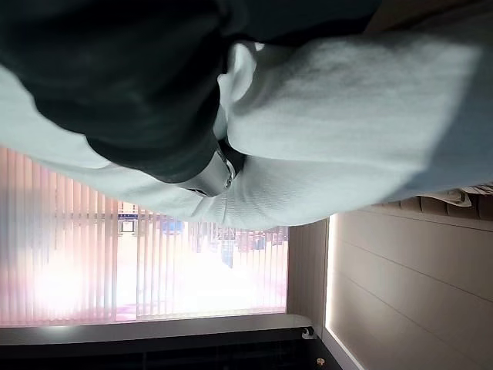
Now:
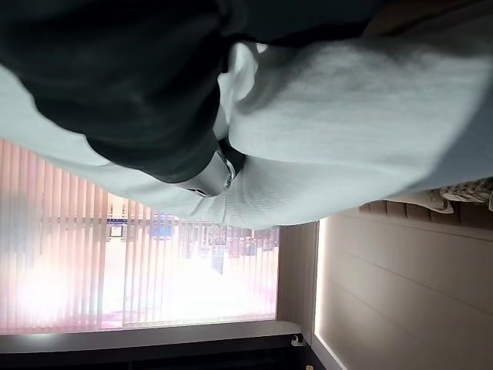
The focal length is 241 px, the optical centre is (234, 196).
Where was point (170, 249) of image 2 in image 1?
[180, 243]
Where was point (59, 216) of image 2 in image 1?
[72, 212]
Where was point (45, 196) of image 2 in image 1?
[58, 192]
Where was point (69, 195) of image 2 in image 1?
[81, 191]
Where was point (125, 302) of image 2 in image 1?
[138, 295]
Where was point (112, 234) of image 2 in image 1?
[124, 229]
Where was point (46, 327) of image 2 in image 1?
[63, 319]
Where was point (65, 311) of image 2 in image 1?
[80, 303]
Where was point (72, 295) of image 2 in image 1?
[87, 289]
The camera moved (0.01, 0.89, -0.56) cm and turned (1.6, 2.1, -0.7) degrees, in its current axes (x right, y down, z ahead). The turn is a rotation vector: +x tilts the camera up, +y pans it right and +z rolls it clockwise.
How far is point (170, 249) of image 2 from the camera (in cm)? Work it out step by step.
Match in image 1: (180, 243)
Lens distortion: small
Corrected for the turn = (180, 243) rotated by (-1.6, -2.1, 0.7) degrees = (170, 250)
Shift in y = 250 - 249 = 1 px, too small to triangulate
Depth by eye ≈ 191.3 cm
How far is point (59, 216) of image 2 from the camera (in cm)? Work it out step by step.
Match in image 1: (72, 212)
Lens distortion: small
Corrected for the turn = (72, 212) rotated by (-1.6, -2.1, 0.7) degrees = (58, 217)
Shift in x = 58 - 59 = -1 px, too small to triangulate
Depth by eye ≈ 169.4 cm
